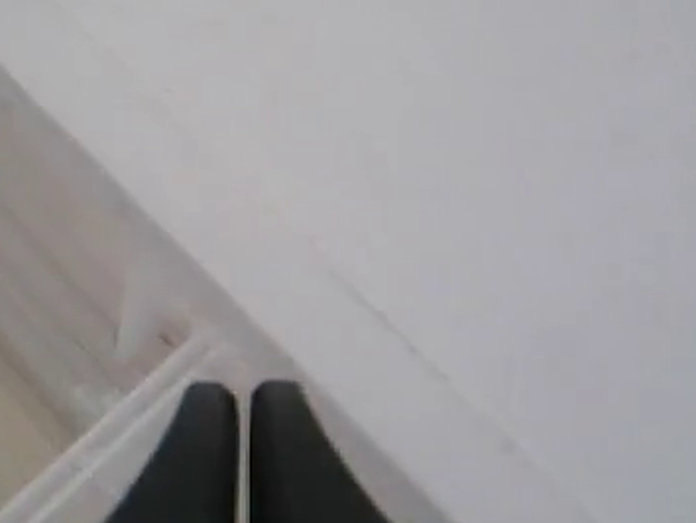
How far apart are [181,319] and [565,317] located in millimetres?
79

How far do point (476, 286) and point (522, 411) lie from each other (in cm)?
2.6

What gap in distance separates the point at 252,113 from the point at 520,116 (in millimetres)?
61

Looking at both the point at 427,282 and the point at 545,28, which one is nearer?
the point at 427,282

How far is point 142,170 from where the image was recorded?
0.192 metres

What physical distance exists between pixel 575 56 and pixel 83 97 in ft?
0.381

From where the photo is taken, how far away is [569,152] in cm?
22.1

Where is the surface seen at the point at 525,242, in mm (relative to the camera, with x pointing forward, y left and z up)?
(208, -37, 4)

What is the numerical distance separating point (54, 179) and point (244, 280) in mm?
62

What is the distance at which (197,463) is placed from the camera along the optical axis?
9.4 centimetres

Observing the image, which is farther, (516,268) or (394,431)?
(516,268)

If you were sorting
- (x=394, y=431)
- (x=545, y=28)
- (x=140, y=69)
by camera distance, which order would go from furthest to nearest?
(x=545, y=28) > (x=140, y=69) > (x=394, y=431)

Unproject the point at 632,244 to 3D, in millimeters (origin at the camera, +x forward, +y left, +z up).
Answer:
(213, -60, 4)

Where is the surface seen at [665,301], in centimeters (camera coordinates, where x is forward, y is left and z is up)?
(20.9, -6.5, -0.8)

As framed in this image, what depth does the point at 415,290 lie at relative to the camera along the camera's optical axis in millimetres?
196

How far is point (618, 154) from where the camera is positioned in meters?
0.223

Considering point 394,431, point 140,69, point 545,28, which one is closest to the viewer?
point 394,431

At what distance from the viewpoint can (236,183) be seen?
0.196 m

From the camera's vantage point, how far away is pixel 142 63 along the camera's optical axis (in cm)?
20.4

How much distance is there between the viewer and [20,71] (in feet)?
0.637

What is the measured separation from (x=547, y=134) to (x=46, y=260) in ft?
0.478

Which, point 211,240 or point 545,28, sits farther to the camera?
point 545,28

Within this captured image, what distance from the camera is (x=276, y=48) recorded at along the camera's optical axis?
0.215m
